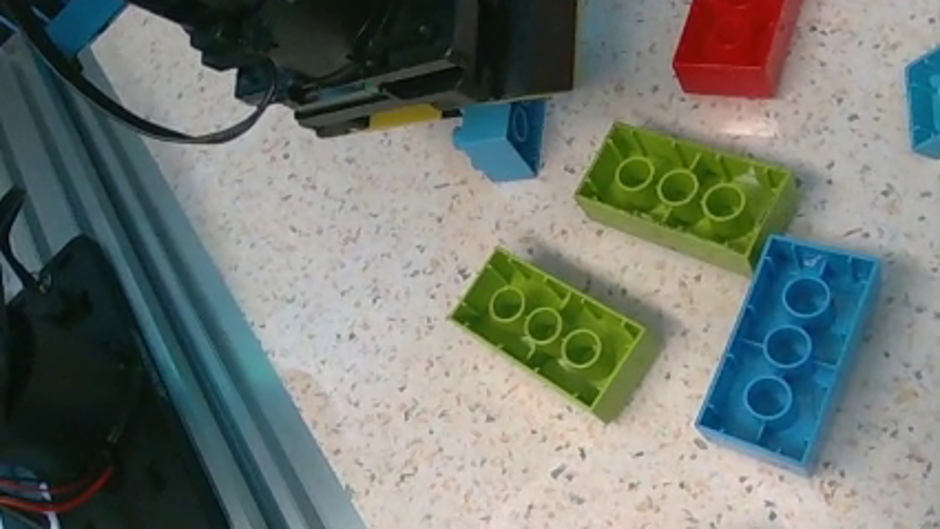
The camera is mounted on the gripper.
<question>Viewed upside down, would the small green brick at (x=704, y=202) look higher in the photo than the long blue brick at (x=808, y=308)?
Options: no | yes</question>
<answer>no</answer>
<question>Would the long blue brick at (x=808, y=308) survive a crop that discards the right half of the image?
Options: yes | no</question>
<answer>no</answer>
